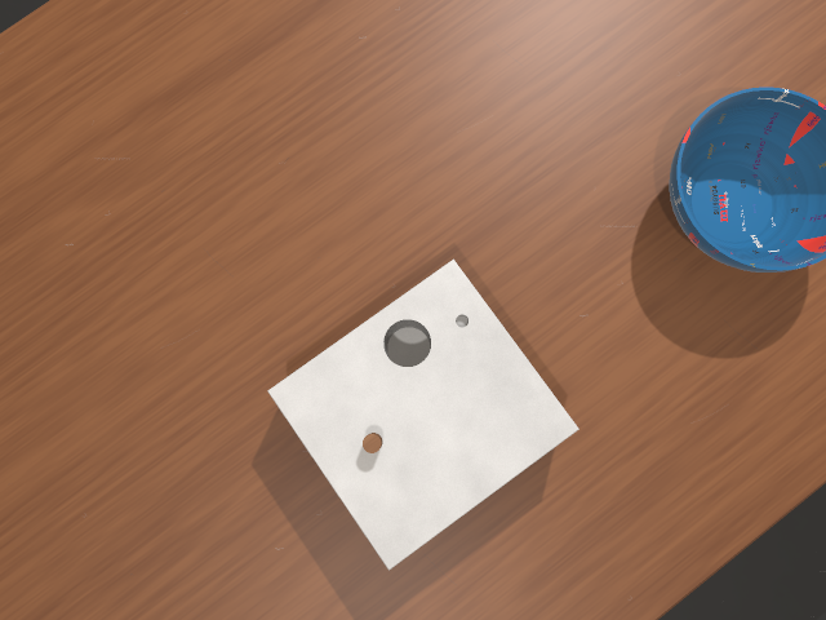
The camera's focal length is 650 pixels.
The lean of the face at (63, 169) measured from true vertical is 90°.
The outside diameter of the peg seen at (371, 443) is 0.4 in.
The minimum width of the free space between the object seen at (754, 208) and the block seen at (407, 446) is 4.9 in.
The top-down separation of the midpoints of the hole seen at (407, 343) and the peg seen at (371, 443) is 2.3 in.
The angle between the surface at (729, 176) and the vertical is 90°.
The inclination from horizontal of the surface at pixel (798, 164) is 52°.
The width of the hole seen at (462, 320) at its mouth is 0.3 in.
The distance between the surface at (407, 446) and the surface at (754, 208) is 10.9 in.
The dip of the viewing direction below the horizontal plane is 82°.
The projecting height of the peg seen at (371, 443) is 0.5 in.
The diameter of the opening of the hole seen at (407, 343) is 1.1 in.
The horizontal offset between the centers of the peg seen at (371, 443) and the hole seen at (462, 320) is 3.4 in.
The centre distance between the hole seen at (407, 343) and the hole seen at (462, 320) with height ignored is 1.3 in.
